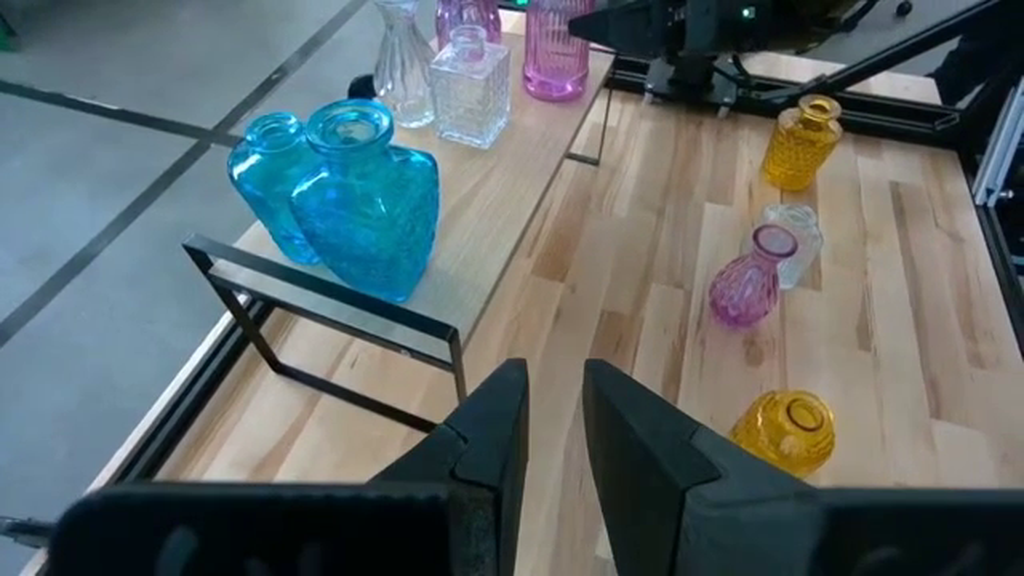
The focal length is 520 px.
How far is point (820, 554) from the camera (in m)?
0.038
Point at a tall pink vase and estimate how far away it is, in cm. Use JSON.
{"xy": [556, 64], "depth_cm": 47.0}
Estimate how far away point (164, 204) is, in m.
1.804
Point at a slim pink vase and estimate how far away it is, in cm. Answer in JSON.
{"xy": [744, 285], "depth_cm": 47.6}
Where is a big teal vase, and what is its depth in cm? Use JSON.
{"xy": [368, 197], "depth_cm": 28.1}
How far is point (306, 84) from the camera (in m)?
2.274
